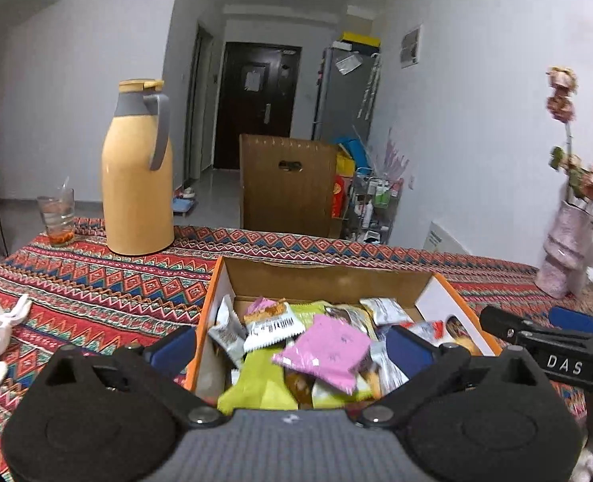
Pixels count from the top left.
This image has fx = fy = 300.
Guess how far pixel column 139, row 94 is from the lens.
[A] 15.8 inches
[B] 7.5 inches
A
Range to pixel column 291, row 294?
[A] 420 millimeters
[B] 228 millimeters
A
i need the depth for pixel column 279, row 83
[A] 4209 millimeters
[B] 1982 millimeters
A
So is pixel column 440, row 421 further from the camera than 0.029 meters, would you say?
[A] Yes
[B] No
A
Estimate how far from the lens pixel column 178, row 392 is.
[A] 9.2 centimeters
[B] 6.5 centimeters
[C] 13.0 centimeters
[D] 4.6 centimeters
B
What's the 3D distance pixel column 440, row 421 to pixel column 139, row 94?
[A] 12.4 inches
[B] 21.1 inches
B
